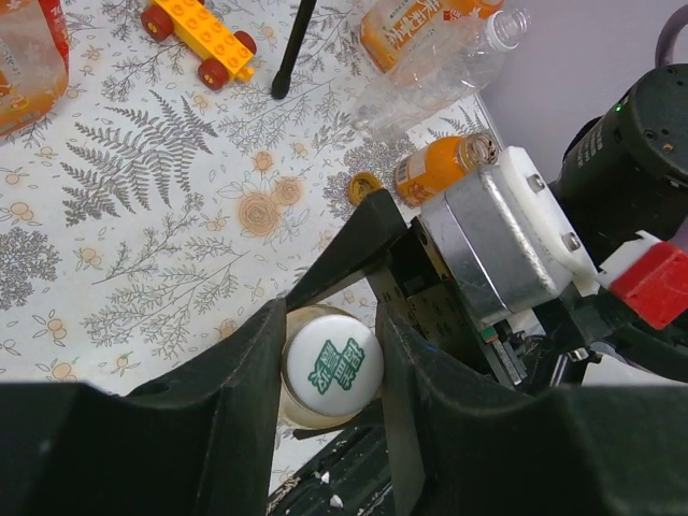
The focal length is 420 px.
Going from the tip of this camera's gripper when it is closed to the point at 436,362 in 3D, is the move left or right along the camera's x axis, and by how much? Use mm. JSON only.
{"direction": "right", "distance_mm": 23}

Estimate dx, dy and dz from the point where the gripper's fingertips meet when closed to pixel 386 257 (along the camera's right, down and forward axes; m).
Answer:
(0.026, -0.020, 0.057)

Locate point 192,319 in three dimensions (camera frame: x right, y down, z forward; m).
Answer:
(-0.128, 0.052, 0.379)

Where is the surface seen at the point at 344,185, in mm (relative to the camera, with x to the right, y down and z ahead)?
(10, -85, 472)

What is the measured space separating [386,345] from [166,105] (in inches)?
14.32

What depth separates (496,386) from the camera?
0.078m

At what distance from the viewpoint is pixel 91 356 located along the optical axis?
339mm

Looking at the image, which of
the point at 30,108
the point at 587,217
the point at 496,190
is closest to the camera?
the point at 496,190

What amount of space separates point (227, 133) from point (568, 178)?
324mm

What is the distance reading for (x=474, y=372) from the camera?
87 mm

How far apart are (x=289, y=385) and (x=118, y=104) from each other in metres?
0.356

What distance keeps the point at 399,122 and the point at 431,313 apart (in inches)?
12.33

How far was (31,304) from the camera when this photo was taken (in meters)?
0.325

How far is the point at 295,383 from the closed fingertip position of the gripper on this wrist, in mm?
35

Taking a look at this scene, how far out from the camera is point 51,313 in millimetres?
330

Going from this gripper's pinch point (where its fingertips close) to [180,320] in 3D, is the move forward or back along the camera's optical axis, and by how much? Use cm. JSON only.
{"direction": "forward", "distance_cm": 22.4}

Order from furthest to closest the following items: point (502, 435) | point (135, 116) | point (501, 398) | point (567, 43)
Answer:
point (567, 43) > point (135, 116) > point (501, 398) > point (502, 435)

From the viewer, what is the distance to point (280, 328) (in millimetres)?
129

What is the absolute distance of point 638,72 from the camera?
0.479 meters

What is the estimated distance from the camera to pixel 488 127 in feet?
1.981

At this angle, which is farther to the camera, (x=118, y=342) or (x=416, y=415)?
(x=118, y=342)

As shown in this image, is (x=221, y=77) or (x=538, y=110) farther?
(x=538, y=110)

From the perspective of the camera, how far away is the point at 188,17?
1.248ft

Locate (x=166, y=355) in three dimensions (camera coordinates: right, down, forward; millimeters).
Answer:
(-147, 81, 365)

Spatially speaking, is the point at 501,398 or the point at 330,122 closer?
the point at 501,398

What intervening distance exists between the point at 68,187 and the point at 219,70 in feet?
0.561
